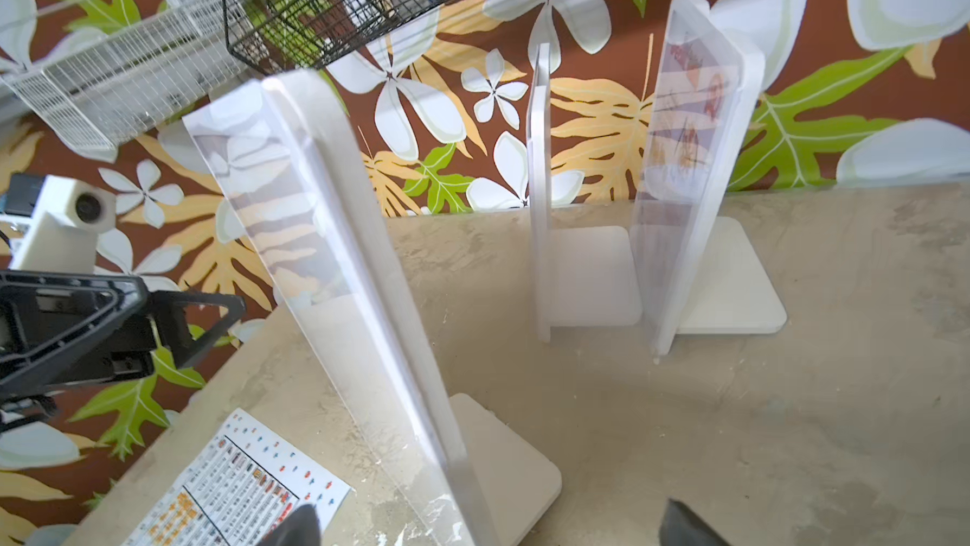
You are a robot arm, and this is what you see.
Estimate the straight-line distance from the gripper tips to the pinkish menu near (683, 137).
My estimate: 26.3 cm.

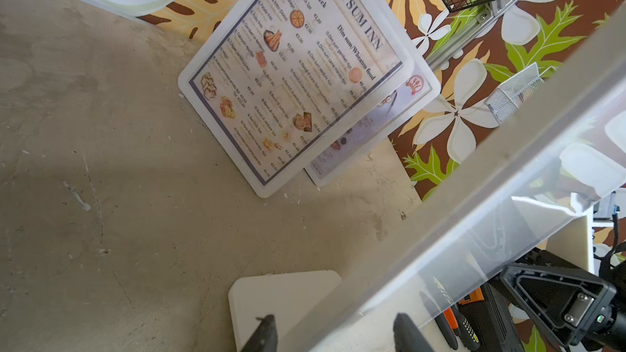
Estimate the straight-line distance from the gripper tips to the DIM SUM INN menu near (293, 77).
My estimate: 23.7 cm.

